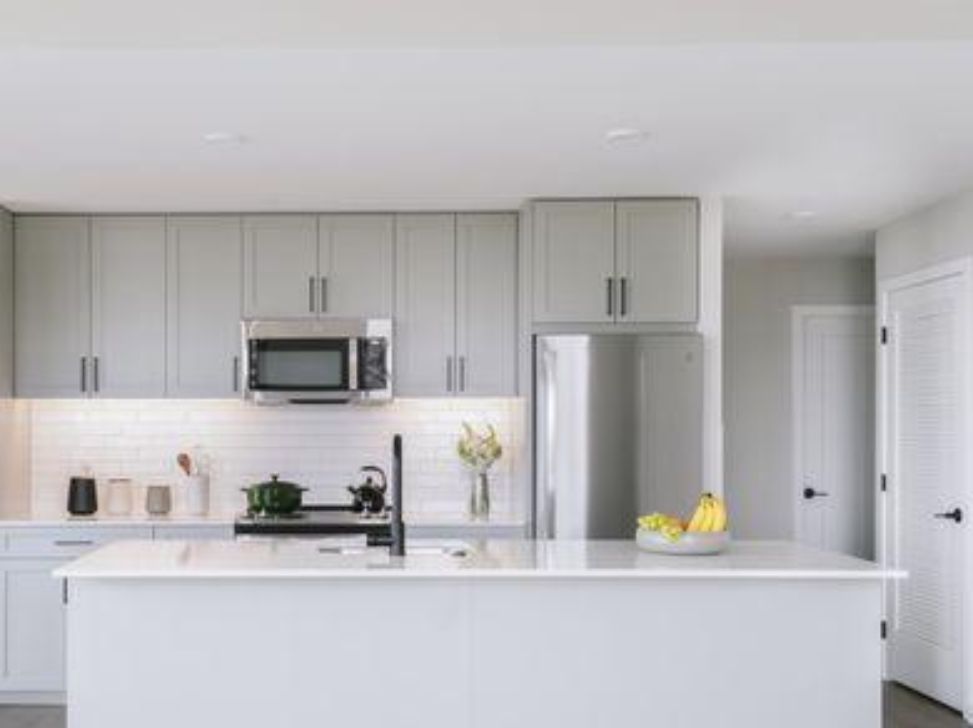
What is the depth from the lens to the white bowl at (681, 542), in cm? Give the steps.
Edges: (635, 542), (728, 544)
True size parallel to the image plane ≈ 30.8 cm
Apparent size = √((728 − 635)² + (544 − 542)²) = 93 px
Focal length ≈ 1170 px
Distance from the camera = focal length × true size / apparent size = 1170 × 30.8 / 93 = 387.5 cm
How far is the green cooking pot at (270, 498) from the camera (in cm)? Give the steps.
Edges: (242, 491), (305, 491)
True size parallel to the image plane ≈ 31.4 cm
Apparent size = 305 − 242 = 63 px
Distance from the camera = focal length × true size / apparent size = 1170 × 31.4 / 63 = 583.1 cm
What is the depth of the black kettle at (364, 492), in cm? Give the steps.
Edges: (368, 464), (368, 514)
True size parallel to the image plane ≈ 25.0 cm
Apparent size = 514 − 464 = 50 px
Distance from the camera = focal length × true size / apparent size = 1170 × 25.0 / 50 = 585.0 cm
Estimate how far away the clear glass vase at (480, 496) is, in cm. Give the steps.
Edges: (480, 471), (480, 520)
True size parallel to the image plane ≈ 24.8 cm
Apparent size = 520 − 471 = 49 px
Distance from the camera = focal length × true size / apparent size = 1170 × 24.8 / 49 = 592.2 cm
